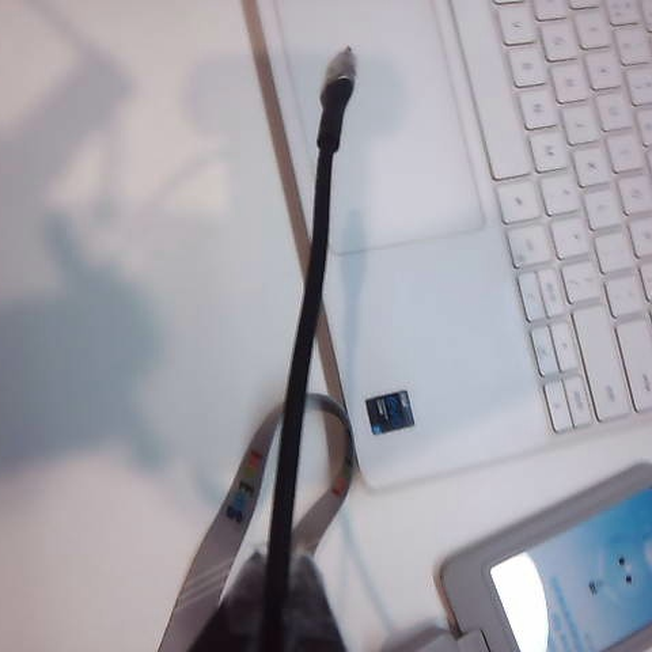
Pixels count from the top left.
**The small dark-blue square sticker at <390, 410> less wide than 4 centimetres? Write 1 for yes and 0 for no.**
1

